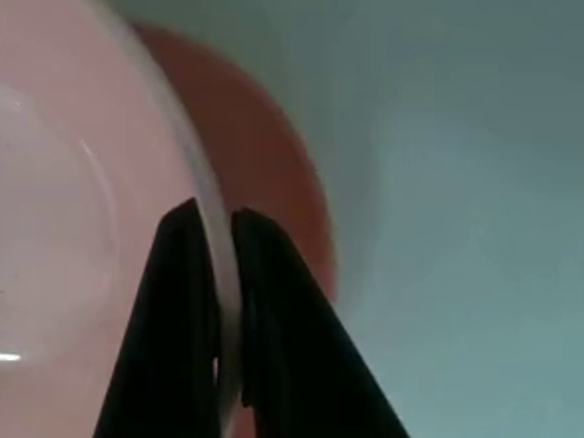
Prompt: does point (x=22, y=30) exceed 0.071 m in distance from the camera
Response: yep

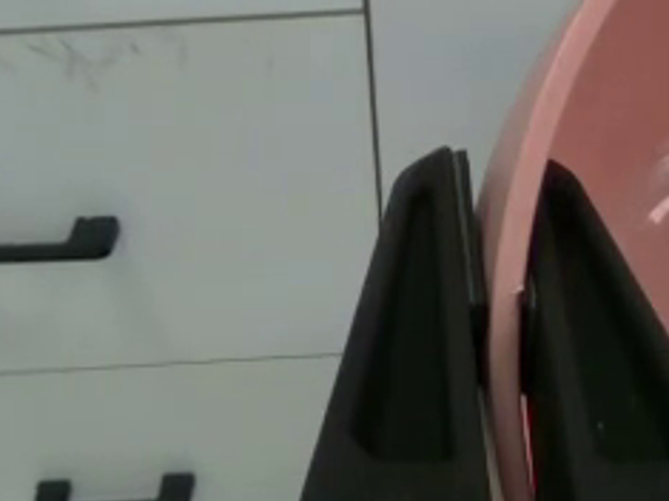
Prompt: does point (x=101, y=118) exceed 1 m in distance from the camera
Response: nope

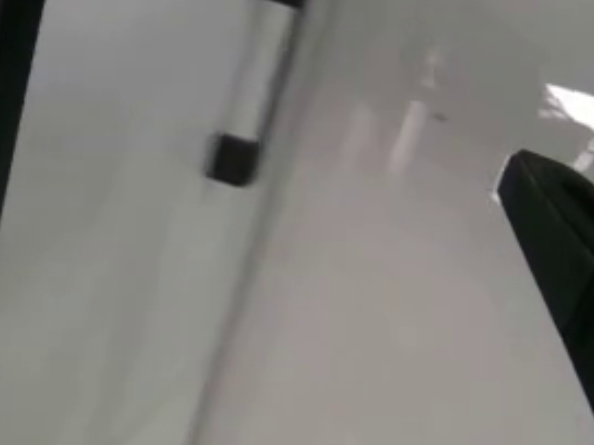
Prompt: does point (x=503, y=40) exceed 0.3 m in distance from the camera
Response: yep

